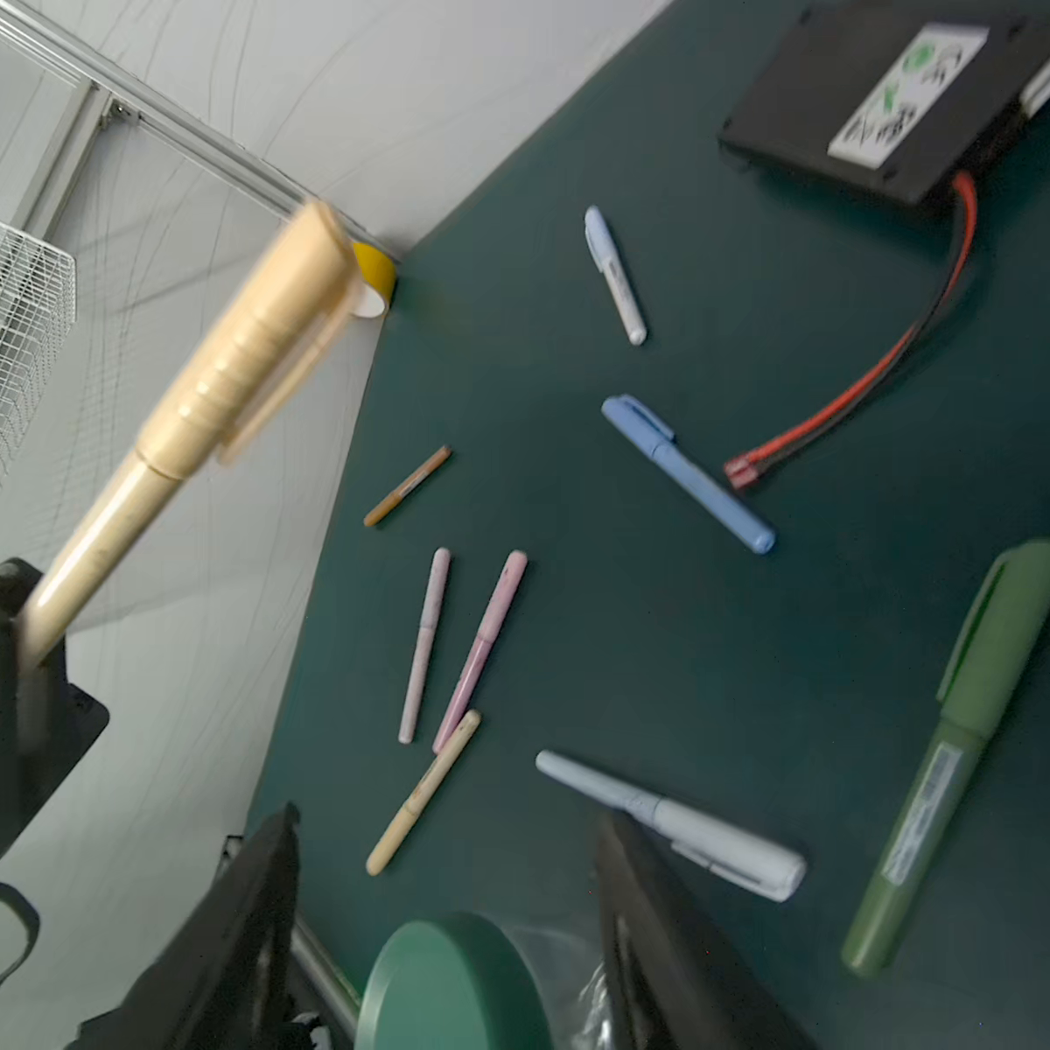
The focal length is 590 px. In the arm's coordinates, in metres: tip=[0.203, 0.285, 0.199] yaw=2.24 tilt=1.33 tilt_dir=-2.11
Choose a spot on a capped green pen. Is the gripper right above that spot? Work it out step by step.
Capped green pen: pixel (957, 755)
Spot straight below the gripper: (946, 917)
Gap right in the image ≈ 0.025 m
Gap up in the image ≈ 0.036 m
Image right, in the arm's axes = (cos(yaw), sin(yaw)) = (cos(2.24), sin(2.24)) = (-0.620, 0.784)
Image up, in the arm's axes = (-sin(yaw), cos(yaw)) = (-0.784, -0.620)
Move = gap right × image right + gap up × image up = 0.025 × (-0.620, 0.784) + 0.036 × (-0.784, -0.620) = (-0.044, -0.003) m
New position = tip + move = (0.203, 0.285) + (-0.044, -0.003) = (0.159, 0.282) m
Length of the move = √((-0.044)² + (-0.003)²) = 0.044 m
Lined up (within 0.02 m)? 0.044 ≥ 0.02, so no
